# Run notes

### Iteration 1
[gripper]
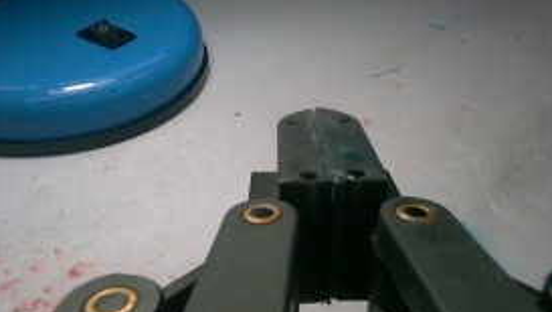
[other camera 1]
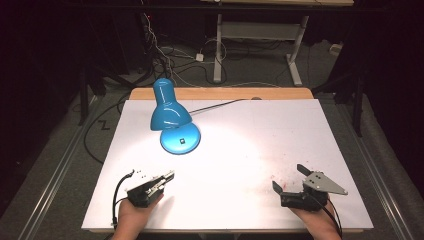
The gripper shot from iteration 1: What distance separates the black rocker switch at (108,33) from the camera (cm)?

20.5cm


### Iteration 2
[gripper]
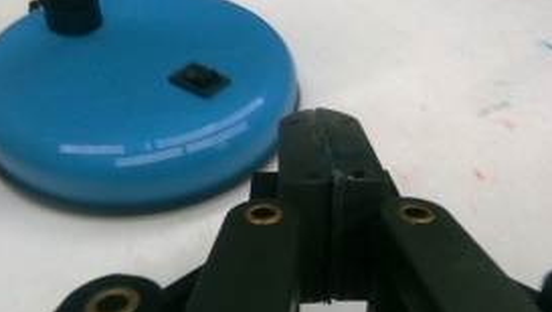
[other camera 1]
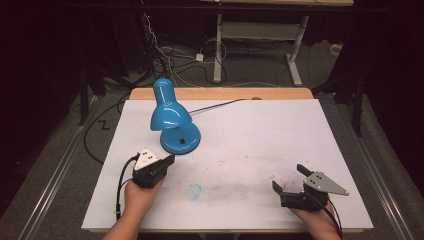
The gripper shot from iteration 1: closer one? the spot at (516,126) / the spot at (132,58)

the spot at (132,58)

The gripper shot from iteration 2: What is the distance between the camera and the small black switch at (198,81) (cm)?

18.4cm

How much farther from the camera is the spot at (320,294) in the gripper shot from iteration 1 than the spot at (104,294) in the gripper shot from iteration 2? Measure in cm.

2.9cm

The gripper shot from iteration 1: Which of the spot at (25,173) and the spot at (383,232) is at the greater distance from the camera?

the spot at (25,173)

